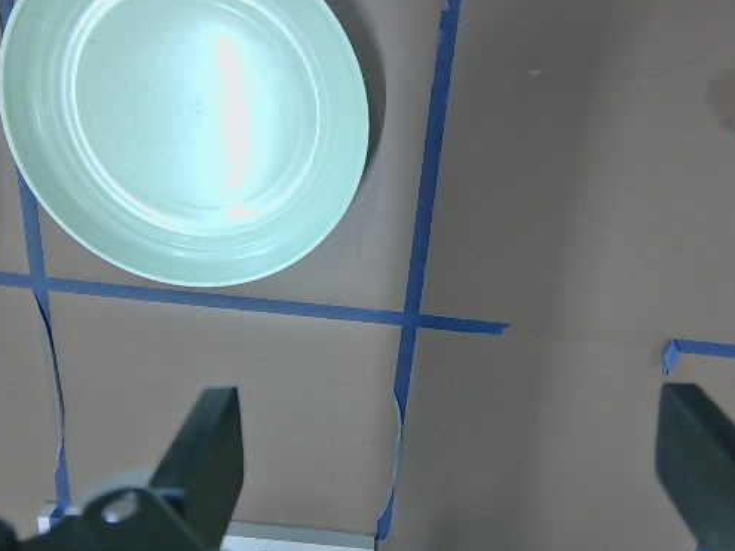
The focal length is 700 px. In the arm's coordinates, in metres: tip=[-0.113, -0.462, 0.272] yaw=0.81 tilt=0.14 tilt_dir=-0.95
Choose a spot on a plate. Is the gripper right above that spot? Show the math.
Plate: pixel (183, 92)
Where the gripper would land: (439, 149)
Error right in the picture: about -0.139 m
Error up in the picture: about 0.036 m
Picture right, in the arm's axes = (cos(yaw), sin(yaw)) = (cos(0.81), sin(0.81)) = (0.689, 0.724)
Picture up, in the arm's axes = (-sin(yaw), cos(yaw)) = (-0.724, 0.689)
Move = error right * picture right + error up * picture up = -0.139 * (0.689, 0.724) + 0.036 * (-0.724, 0.689) = (-0.122, -0.076) m
Goal = tip + move = (-0.113, -0.462) + (-0.122, -0.076) = (-0.235, -0.538) m
Distance to move = sqrt((-0.122)^2 + (-0.076)^2) = 0.144 m
Lined up (within 0.02 m)? 0.144 >= 0.02, so no
